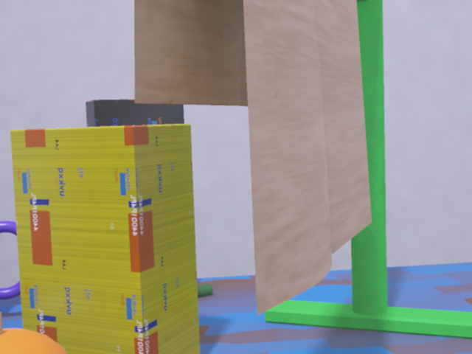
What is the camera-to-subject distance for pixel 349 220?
1.000ft

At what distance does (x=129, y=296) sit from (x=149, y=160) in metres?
0.078

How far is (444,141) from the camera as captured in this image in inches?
107.26

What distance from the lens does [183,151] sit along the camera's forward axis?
402 millimetres

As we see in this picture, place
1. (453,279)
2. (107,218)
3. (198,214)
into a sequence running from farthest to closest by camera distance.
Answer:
(198,214) > (453,279) > (107,218)

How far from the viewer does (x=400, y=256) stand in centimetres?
280.7

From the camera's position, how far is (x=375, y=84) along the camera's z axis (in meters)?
0.469

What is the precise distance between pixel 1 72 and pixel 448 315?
118.88 inches

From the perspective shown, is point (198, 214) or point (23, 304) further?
point (198, 214)

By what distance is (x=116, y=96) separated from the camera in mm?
3021

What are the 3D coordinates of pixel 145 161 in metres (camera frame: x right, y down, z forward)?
(-0.051, -0.009, 0.363)

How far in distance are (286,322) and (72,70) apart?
274.8cm

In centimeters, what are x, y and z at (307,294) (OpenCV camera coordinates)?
(6.5, 10.8, 59.1)

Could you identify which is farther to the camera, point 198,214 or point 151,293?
point 198,214

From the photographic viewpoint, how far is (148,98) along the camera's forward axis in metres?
0.205

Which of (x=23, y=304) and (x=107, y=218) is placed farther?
(x=23, y=304)

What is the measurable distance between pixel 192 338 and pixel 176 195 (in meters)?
0.095

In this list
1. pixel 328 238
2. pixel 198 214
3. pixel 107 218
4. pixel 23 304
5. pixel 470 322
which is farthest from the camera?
pixel 198 214

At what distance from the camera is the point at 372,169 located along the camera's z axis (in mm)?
474

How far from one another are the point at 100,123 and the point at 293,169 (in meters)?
0.385

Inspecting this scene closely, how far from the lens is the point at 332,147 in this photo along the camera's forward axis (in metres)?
0.275

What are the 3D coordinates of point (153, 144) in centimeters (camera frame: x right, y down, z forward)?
(-4.7, -1.9, 37.0)

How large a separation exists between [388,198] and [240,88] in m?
2.602
